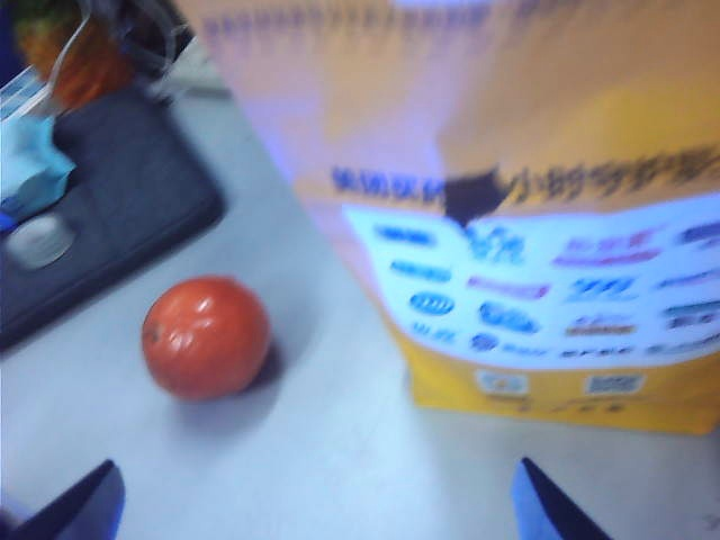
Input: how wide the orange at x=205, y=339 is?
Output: 7.5 centimetres
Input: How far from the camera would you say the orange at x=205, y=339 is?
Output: 29.4 centimetres
